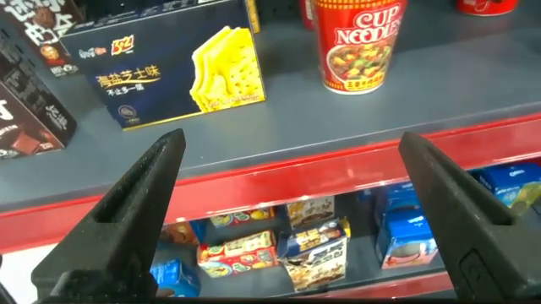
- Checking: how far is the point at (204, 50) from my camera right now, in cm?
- 25.2 centimetres or so.
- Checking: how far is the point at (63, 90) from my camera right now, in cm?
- 38.0 centimetres or so.
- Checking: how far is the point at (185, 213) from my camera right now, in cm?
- 25.3 centimetres or so.
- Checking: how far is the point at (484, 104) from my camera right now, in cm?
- 24.4 centimetres or so.
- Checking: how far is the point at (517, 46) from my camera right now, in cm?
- 29.2 centimetres or so.
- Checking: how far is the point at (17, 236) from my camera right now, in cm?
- 25.3 centimetres or so.
